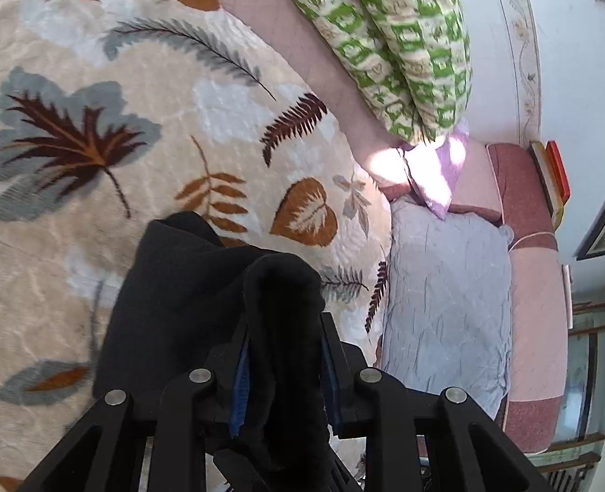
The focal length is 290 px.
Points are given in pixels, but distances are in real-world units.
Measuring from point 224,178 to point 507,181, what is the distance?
90.5 cm

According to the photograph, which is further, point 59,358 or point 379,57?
point 379,57

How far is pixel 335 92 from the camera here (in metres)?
0.458

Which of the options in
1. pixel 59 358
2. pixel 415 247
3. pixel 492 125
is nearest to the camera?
pixel 59 358

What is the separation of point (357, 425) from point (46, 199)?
213 mm

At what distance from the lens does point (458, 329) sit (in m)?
0.578

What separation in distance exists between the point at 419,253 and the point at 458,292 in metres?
0.138

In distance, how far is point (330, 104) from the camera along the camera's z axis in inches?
19.07

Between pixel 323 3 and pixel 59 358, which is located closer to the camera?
pixel 59 358

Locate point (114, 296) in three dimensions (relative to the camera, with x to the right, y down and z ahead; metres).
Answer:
(-0.134, 0.037, 0.171)

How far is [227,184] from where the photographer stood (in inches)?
11.17

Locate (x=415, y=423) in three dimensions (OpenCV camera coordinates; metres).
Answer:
(0.032, 0.048, 0.063)

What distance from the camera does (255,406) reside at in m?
0.097

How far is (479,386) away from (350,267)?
1.460 feet

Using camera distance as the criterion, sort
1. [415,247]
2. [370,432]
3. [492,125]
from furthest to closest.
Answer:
[492,125], [415,247], [370,432]

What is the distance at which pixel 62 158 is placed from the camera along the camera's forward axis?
142 millimetres

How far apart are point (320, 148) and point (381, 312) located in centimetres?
38.9

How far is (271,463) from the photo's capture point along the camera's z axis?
0.327 ft

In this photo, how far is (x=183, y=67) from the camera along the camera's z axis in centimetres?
23.8

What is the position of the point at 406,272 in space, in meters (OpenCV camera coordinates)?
(0.245, 0.062, 0.642)

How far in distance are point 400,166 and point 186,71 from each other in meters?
0.519

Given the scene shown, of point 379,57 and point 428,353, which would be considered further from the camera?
point 428,353

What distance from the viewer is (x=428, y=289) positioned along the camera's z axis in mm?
612
